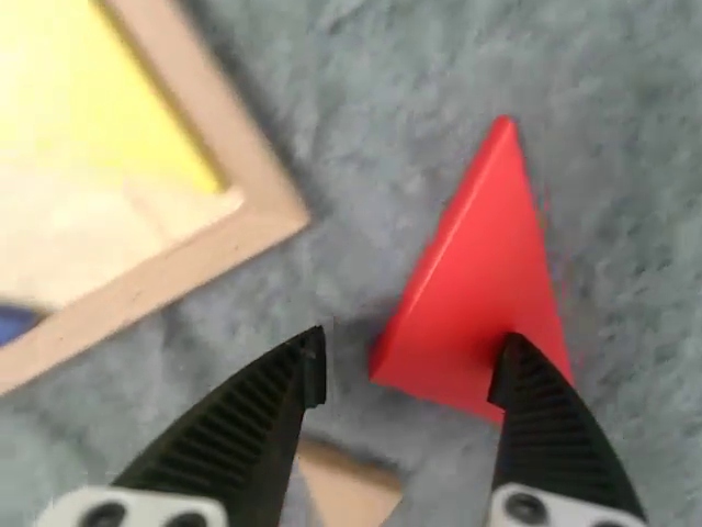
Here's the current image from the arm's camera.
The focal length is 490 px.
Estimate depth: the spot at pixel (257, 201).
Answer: The camera is 11.1cm from the spot at pixel (257, 201).
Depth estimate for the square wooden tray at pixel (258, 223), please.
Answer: 11.2cm.
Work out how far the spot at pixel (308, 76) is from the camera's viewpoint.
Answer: I'd estimate 10.2cm.
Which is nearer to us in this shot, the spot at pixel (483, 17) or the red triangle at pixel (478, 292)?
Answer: The spot at pixel (483, 17) sits closer.
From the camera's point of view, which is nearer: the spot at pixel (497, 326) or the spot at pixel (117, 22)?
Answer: The closer one is the spot at pixel (117, 22).
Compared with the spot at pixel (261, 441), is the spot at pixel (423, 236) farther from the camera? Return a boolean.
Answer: true
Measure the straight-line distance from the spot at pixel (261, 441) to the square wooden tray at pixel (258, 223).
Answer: Estimated: 4.7cm.
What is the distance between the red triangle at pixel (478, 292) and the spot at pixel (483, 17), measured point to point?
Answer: 6.1cm
